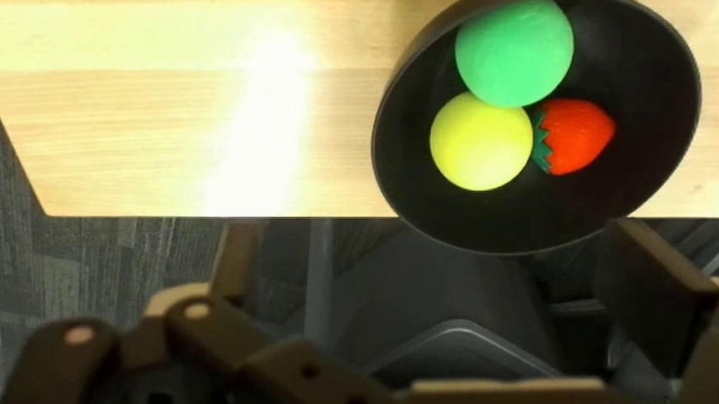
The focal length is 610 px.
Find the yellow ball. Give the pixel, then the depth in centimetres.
<480, 143>, 34.2 centimeters

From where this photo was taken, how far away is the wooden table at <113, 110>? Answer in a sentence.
It's about 39.2 centimeters away.

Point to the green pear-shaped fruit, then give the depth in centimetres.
I don't see the green pear-shaped fruit anywhere in the frame.

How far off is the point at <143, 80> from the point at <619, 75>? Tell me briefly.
About 27.9 centimeters apart.

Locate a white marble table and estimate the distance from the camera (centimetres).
I can't tell, because I don't see any white marble table.

